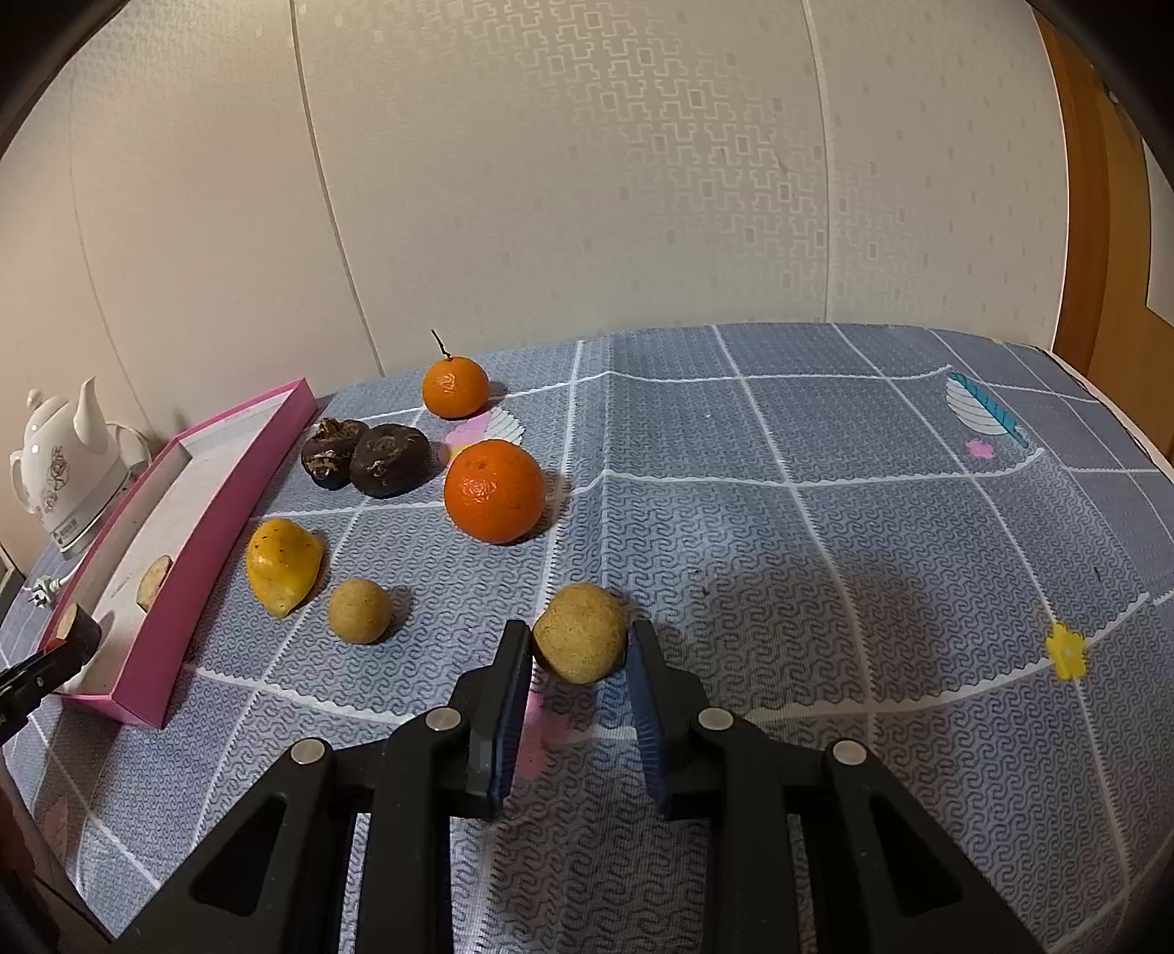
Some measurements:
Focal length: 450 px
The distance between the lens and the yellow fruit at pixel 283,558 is 16.0 cm.
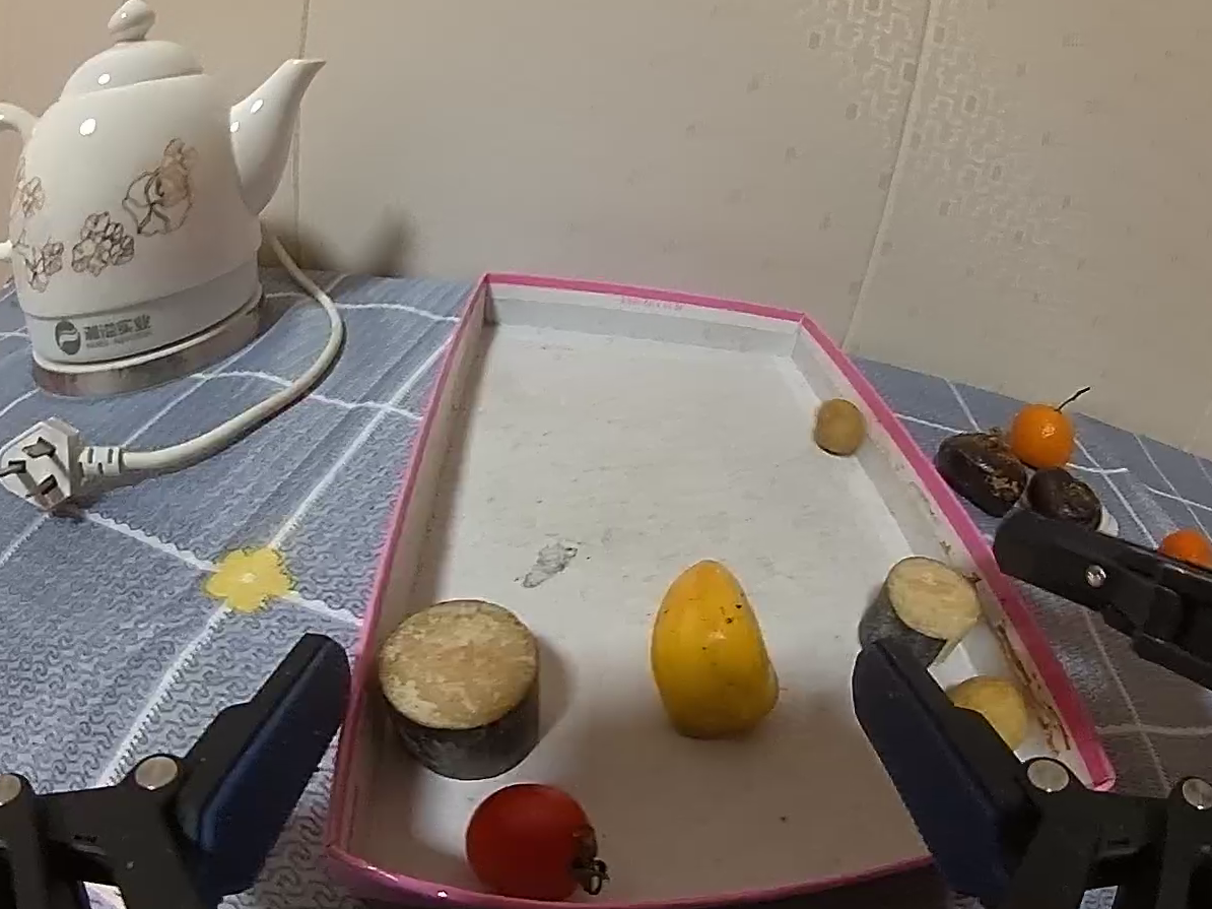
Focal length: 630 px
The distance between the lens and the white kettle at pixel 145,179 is 20.0 cm.
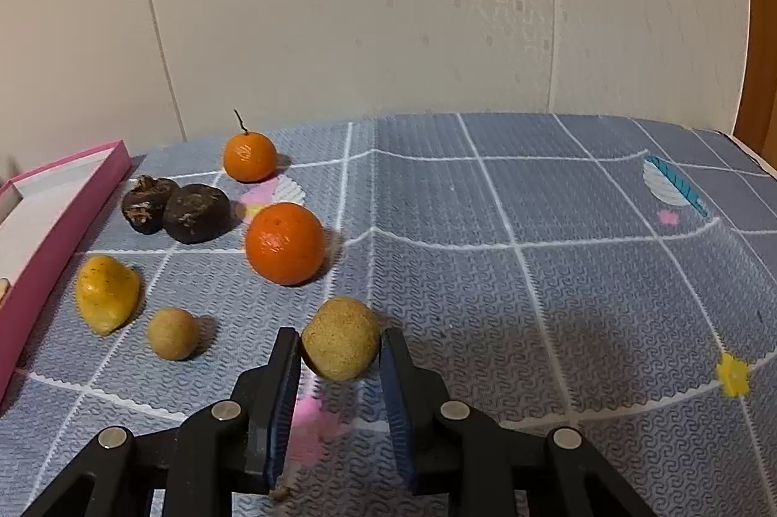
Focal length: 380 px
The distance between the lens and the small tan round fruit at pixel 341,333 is 10.9 cm.
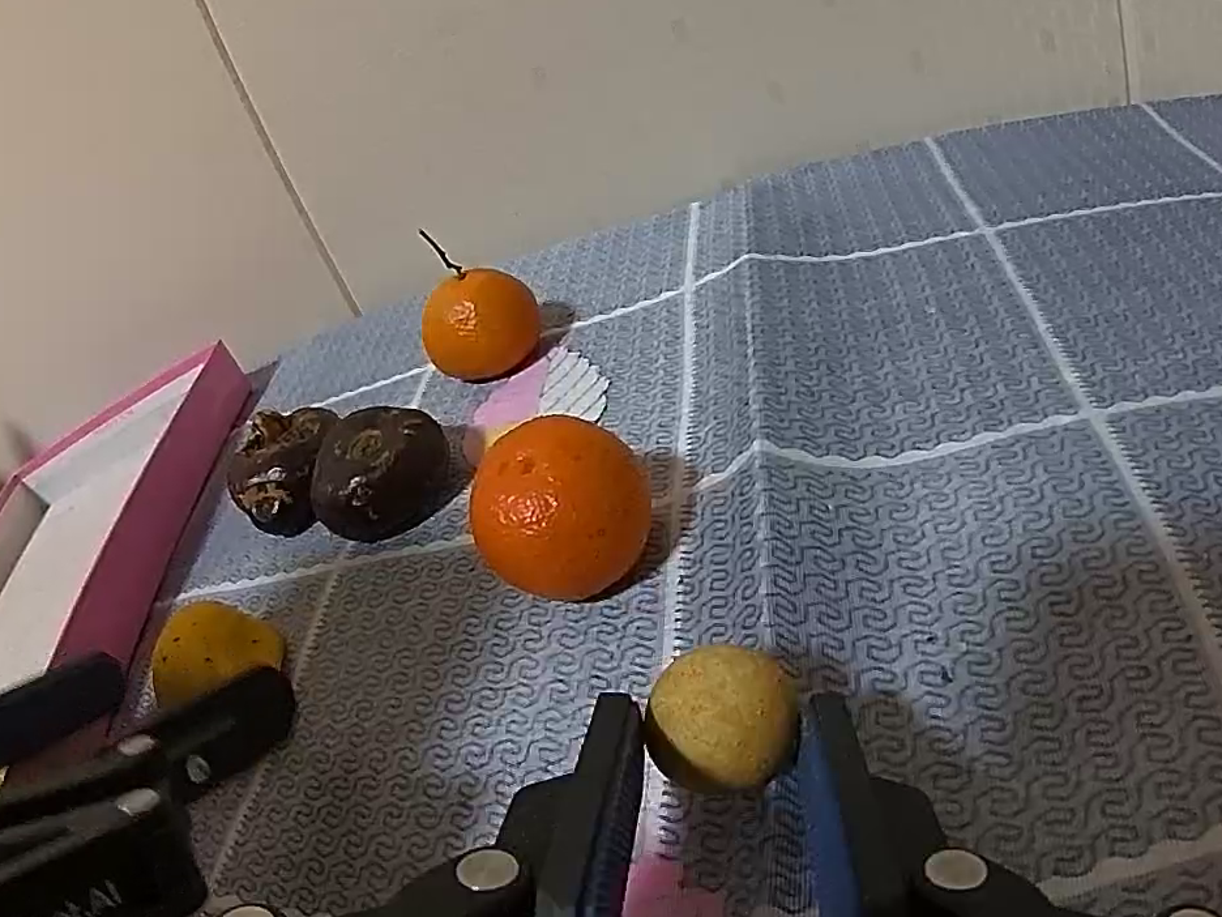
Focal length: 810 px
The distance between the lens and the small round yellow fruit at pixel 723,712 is 11.3 cm.
